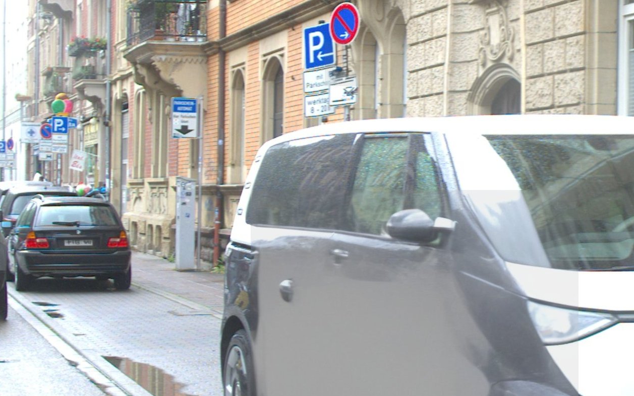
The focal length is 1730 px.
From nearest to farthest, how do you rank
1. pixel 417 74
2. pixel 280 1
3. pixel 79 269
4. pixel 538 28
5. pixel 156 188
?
pixel 538 28 < pixel 417 74 < pixel 79 269 < pixel 280 1 < pixel 156 188

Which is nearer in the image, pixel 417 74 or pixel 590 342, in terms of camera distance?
pixel 590 342

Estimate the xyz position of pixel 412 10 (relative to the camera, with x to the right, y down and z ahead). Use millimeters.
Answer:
(1173, -2272, 21118)

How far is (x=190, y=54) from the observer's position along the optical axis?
32540 millimetres

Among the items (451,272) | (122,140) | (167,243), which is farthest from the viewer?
(122,140)

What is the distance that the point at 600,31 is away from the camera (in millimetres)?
15166

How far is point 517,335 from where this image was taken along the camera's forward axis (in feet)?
21.4

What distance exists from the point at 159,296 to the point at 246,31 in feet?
26.8

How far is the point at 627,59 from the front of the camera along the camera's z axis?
1512cm

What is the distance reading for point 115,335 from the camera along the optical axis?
18.2m

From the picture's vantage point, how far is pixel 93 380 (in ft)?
45.8

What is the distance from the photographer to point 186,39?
3442 cm

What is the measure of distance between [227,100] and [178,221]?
514 cm

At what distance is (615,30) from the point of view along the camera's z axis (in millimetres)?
15119

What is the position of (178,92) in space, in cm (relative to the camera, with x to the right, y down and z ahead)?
(-275, -208, 3453)

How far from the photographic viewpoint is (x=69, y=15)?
6291cm

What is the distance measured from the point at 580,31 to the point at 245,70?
16073 millimetres

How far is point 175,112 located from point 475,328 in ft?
104

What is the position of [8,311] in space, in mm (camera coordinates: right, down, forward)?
(-3466, 1274, 19523)

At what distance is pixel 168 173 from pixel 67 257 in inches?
544

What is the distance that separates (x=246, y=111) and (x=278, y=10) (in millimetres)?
3142

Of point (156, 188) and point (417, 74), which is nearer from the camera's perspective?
point (417, 74)
